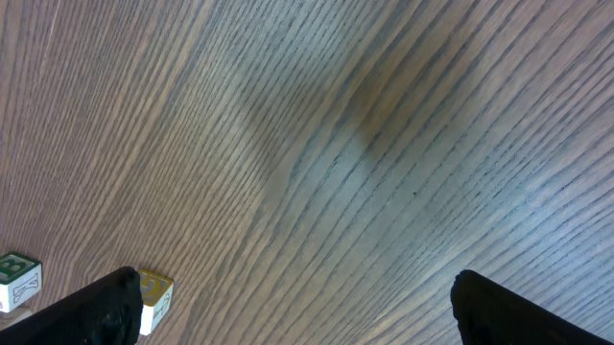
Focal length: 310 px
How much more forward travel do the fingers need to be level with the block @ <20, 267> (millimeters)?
127

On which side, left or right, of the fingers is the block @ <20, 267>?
left

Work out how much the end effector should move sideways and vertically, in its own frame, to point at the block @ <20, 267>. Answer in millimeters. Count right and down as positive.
[-238, 109]

